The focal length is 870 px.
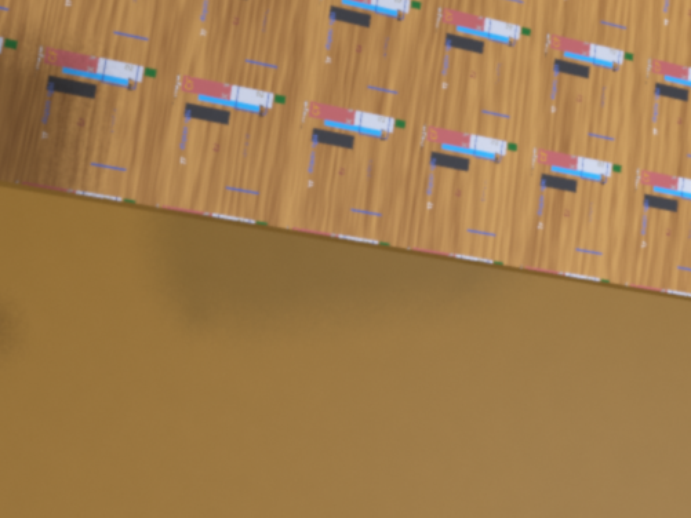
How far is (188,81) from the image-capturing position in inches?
40.84

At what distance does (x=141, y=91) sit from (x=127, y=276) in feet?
2.643

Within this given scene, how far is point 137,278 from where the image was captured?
0.862 ft

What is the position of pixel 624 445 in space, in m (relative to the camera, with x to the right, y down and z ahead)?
(0.098, 0.066, 0.310)

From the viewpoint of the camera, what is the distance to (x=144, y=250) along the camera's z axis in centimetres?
26.4

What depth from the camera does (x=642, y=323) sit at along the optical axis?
12.35 inches

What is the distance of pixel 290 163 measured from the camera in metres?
1.071

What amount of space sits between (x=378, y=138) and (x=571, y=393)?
82.7cm

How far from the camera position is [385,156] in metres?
1.108

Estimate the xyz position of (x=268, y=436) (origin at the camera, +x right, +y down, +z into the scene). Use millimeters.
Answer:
(-24, 56, 273)

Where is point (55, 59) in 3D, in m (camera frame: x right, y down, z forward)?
(-0.338, -0.232, 0.993)

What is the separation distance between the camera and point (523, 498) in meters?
0.298

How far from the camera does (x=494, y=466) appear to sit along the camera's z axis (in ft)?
0.967

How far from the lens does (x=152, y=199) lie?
1.020 metres
